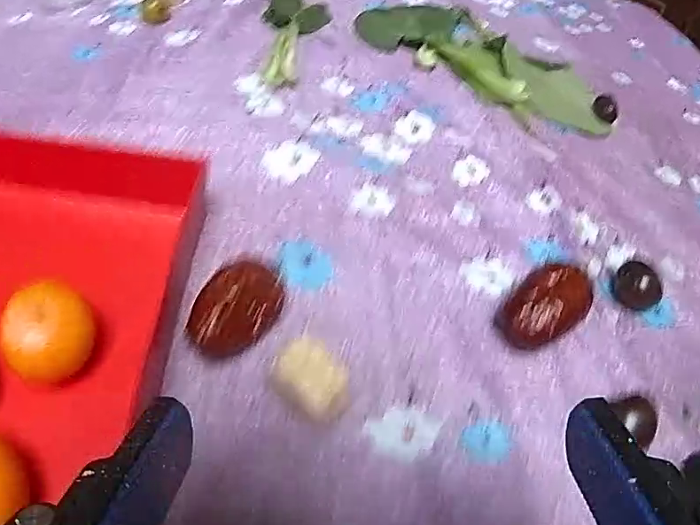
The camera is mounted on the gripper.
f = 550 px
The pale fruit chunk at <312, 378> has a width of 3.0 centimeters.
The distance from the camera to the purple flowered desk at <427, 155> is 31.2 centimeters.
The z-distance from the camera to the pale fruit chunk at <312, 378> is 17.2 centimeters.
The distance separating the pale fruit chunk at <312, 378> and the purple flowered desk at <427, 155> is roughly 17.7 centimeters.
